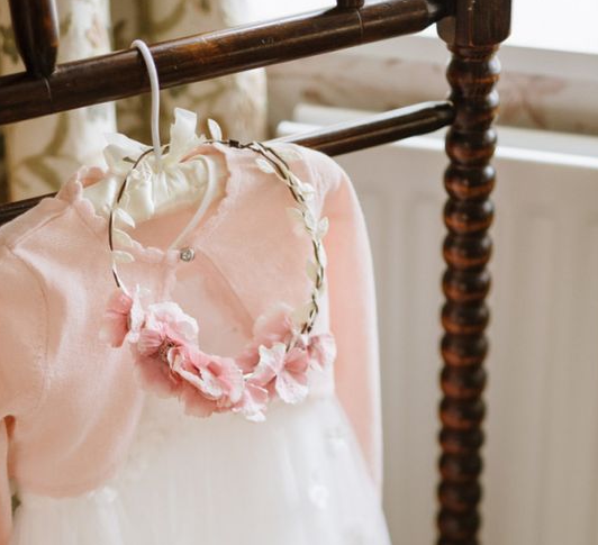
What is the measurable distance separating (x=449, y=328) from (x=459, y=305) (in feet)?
0.10

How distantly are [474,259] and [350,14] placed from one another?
0.28 metres

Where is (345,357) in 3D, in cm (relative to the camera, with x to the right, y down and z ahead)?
(5, 8, 115)

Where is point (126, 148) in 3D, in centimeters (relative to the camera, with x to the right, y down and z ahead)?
(-13, -10, 90)

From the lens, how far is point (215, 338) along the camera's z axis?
3.30 ft

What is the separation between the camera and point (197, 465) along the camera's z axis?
1.05m

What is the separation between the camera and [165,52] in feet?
3.00

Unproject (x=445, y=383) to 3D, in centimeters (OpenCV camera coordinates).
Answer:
(15, 11, 121)

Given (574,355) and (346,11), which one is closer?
(346,11)

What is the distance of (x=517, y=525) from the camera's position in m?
1.52

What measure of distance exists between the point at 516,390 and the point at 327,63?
47cm

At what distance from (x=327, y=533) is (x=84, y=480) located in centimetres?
26

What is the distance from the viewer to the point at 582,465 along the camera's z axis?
4.76ft

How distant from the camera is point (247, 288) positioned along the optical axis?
3.26 feet

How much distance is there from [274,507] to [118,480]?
154 mm

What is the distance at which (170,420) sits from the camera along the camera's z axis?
1.03 meters

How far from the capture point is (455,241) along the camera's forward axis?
114 centimetres

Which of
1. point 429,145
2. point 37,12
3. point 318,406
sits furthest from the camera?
point 429,145

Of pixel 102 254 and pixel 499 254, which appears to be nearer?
pixel 102 254

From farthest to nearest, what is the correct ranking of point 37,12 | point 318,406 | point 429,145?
point 429,145
point 318,406
point 37,12

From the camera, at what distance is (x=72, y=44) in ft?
3.70

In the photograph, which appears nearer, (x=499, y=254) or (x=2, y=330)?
(x=2, y=330)

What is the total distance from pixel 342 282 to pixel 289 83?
467 millimetres
